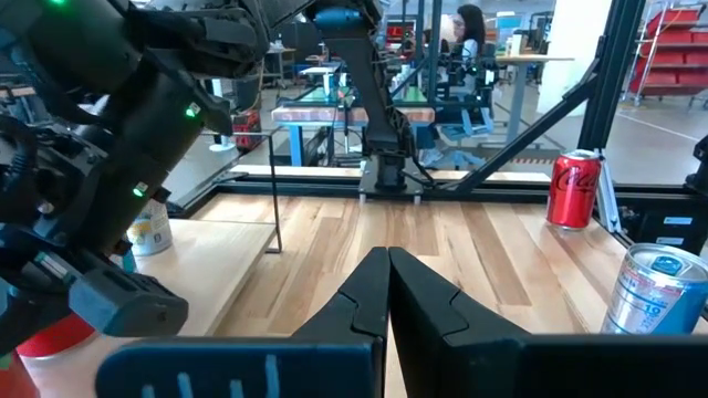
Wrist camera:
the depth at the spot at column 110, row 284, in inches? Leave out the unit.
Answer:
6.9
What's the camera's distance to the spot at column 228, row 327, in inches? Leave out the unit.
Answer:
15.8
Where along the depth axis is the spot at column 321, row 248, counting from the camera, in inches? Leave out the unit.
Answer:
22.1
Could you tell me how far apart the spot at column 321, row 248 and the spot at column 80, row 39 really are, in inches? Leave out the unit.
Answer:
16.7
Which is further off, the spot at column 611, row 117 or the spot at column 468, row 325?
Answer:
spot at column 611, row 117
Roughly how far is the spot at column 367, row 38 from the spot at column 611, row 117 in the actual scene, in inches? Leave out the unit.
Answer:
18.5
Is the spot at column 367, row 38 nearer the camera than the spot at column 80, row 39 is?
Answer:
no
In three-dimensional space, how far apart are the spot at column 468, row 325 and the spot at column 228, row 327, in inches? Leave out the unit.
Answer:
15.6
